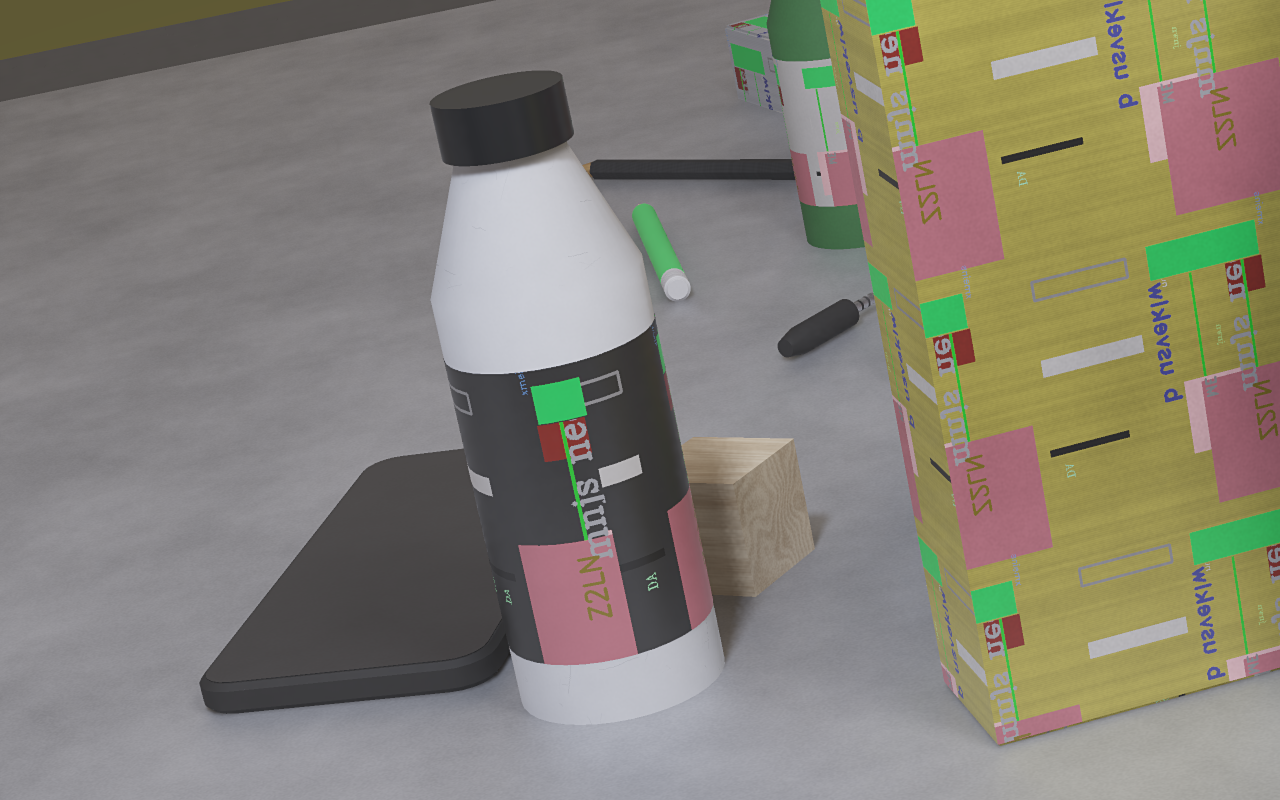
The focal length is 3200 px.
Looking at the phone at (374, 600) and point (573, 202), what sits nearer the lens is point (573, 202).
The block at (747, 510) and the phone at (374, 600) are 10.1 cm apart.
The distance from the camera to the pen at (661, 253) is 106.8 cm.
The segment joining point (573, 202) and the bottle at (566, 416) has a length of 4.7 cm.
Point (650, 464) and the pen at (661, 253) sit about 35.9 cm from each other.
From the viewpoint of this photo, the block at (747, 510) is 77.8 cm away.
